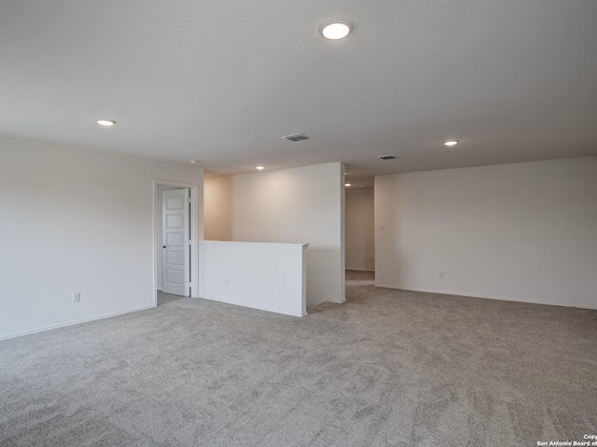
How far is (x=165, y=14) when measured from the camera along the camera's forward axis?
1.61 meters

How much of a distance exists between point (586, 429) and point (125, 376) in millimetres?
3461

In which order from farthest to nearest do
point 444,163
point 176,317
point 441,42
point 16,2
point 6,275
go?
point 444,163, point 176,317, point 6,275, point 441,42, point 16,2

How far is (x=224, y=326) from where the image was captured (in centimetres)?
428

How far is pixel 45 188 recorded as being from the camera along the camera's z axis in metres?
4.12

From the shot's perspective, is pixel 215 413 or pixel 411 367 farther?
pixel 411 367

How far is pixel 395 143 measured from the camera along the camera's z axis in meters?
4.31

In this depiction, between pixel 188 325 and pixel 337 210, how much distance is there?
291cm

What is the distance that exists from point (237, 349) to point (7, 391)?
6.24ft

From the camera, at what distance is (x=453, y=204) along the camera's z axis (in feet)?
20.9

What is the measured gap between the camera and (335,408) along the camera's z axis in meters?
2.38

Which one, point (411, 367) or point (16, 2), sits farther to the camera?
point (411, 367)

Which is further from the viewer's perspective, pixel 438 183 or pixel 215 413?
pixel 438 183

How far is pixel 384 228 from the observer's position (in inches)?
280

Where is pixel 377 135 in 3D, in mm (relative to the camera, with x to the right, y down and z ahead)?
(926, -1040, 3894)

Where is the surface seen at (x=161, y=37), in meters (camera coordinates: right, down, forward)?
(-0.76, -1.03, 1.80)

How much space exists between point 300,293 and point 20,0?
13.5 ft

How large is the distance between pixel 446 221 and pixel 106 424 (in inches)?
240

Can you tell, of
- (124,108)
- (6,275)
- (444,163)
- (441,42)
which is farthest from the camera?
(444,163)

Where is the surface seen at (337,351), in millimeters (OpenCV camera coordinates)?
(403, 1339, 3439)

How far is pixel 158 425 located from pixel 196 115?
2.56 metres

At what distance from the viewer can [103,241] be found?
469 centimetres

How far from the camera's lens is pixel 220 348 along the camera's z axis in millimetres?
3508
